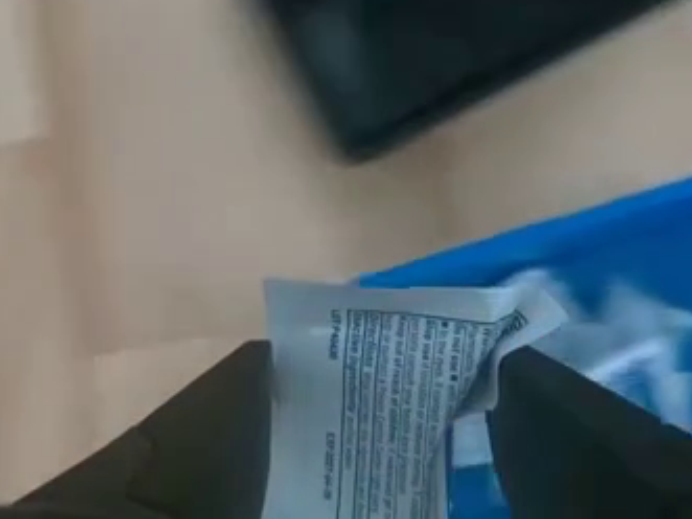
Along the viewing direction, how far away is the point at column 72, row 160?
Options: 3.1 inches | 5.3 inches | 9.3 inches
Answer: 9.3 inches
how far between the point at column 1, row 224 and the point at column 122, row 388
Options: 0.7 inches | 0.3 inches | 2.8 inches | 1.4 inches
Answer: 2.8 inches
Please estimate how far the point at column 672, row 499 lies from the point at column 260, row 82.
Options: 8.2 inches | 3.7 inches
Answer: 8.2 inches
